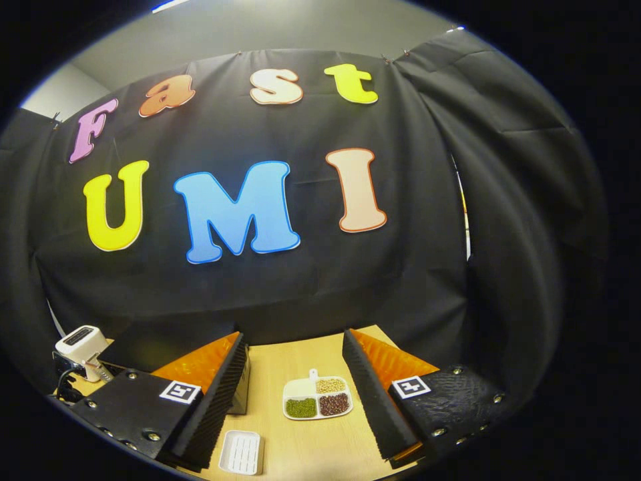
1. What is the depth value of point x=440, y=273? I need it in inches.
28
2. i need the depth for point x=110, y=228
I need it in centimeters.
42
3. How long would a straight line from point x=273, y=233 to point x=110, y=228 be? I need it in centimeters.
55
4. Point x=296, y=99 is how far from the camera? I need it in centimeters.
58
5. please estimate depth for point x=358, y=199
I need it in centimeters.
65
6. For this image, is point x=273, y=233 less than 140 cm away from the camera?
yes
